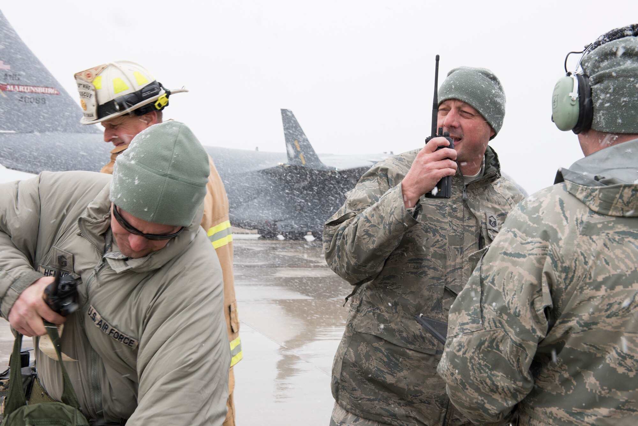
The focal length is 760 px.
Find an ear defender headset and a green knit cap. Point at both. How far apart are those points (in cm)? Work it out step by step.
Ear defender headset: at (573, 99), depth: about 152.7 cm
Green knit cap: at (161, 175), depth: about 153.0 cm
Offset across the image: about 84.4 cm
Depth offset = 153.0 - 152.7 = 0.3 cm
Distance = sqrt(offset across the image^2 + depth offset^2) = sqrt(84.4^2 + 0.3^2) = 84.4 cm
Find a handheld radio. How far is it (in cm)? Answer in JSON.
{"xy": [447, 180], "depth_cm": 190.8}
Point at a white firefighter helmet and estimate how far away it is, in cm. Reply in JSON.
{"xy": [120, 91], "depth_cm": 236.2}
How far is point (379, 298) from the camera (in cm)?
207.8
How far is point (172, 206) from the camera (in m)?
1.54
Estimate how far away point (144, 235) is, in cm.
156.2
